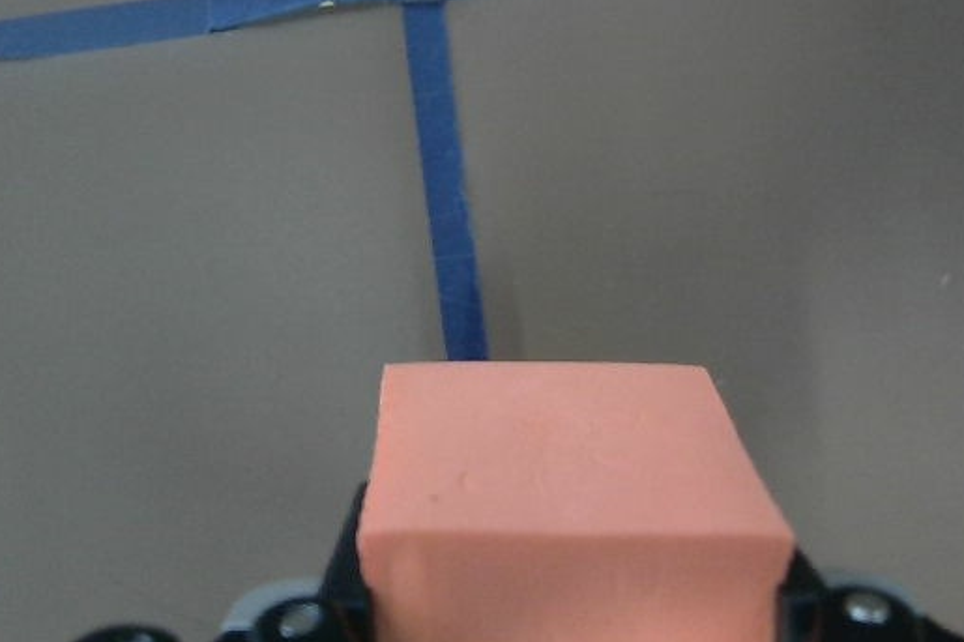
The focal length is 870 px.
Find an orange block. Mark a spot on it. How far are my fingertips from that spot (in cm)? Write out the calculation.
Where the fingertips would meet: pixel (551, 525), depth ≈ 16.0 cm
Orange block: pixel (564, 510), depth ≈ 12.4 cm
Forward = object depth - fingertip depth = 12.4 - 16.0 = -3.6 cm
Right of the fingertips ≈ -0.1 cm
Down from the fingertips ≈ -1.5 cm
Total distance = sqrt(forward^2 + right^2 + down^2) = sqrt((-3.6)^2 + (-0.1)^2 + (-1.5)^2) = 3.9 cm
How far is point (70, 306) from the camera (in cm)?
21.1
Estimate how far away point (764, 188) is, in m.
0.201
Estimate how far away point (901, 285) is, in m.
0.202
